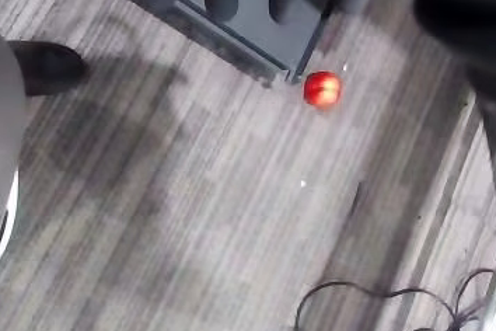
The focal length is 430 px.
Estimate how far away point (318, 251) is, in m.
0.733
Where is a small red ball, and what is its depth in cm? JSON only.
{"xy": [322, 83], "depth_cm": 67.7}
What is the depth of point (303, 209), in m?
0.718
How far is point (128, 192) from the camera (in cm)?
59.3
